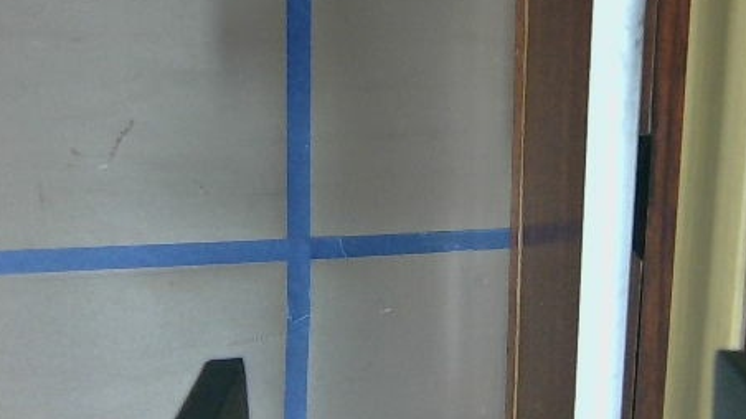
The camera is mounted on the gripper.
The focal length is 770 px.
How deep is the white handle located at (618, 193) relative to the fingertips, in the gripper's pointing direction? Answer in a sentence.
Projected onto the approach axis, the distance from the fingertips to the white handle located at (618, 193) comes to 0.022 m.
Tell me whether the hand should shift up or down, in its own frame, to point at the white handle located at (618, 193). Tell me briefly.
Shift up.
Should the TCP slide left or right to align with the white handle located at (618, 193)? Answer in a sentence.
To reach the white handle located at (618, 193), the hand has to go right.
